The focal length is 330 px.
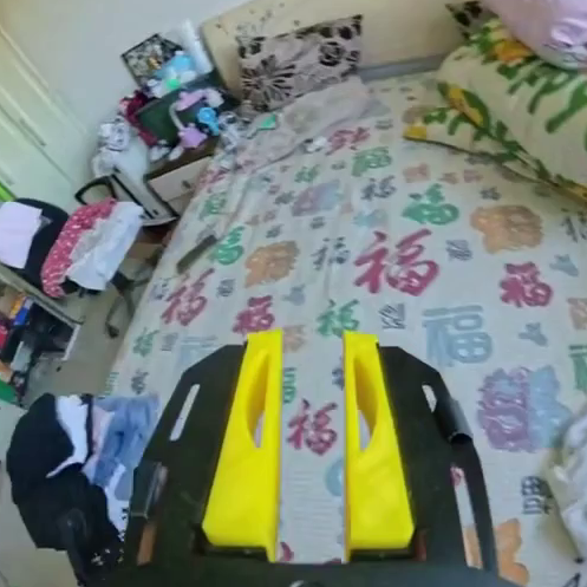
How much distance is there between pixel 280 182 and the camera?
3.966 ft

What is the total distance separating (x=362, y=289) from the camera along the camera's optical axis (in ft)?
2.486

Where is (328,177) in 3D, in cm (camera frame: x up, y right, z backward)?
(39.3, 11.5, -109.7)

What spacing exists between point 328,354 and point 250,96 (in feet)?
4.673

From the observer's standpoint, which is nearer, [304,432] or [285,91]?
[304,432]

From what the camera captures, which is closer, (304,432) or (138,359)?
(304,432)

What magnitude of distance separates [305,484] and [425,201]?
2.492 feet

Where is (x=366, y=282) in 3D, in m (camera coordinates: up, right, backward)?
(0.027, 0.169, -0.765)

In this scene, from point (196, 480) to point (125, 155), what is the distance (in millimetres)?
2221

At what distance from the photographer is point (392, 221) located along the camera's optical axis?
2.797 ft

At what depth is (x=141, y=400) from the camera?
2.684ft

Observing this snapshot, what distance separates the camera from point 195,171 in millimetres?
1756

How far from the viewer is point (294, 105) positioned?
1.426 metres

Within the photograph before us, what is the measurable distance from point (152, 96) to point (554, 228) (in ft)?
6.530

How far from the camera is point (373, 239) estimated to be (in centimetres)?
84.2

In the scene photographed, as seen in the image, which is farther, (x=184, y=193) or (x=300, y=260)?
(x=184, y=193)

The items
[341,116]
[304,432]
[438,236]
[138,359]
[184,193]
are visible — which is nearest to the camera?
[304,432]

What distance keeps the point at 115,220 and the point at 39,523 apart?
136.3 centimetres

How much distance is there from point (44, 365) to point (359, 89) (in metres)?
2.634

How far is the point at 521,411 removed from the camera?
466 millimetres

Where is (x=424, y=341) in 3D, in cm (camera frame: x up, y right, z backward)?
(-9.1, 25.9, -62.1)

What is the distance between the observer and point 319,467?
557 mm

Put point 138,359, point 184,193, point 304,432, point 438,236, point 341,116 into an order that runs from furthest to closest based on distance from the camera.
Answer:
point 184,193 > point 341,116 > point 138,359 > point 438,236 > point 304,432
